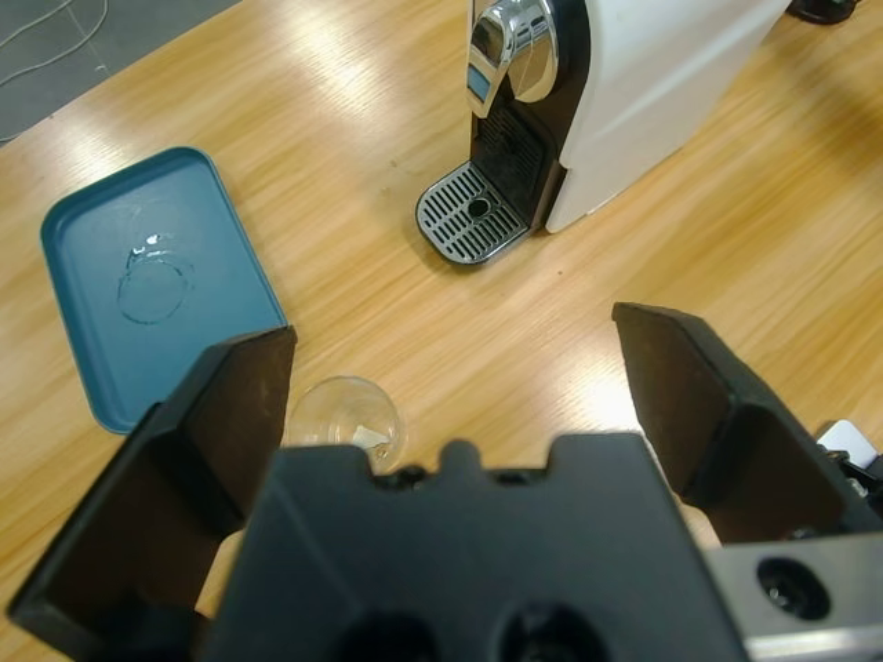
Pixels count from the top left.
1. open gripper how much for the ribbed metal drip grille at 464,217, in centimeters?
Looks like 8.1 centimeters.
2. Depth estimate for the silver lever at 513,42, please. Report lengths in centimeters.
Roughly 19.9 centimeters.
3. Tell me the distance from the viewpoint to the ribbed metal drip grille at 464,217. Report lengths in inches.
It's roughly 13.9 inches from the lens.
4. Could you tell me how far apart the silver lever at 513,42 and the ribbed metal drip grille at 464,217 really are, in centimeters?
It's about 15.9 centimeters.
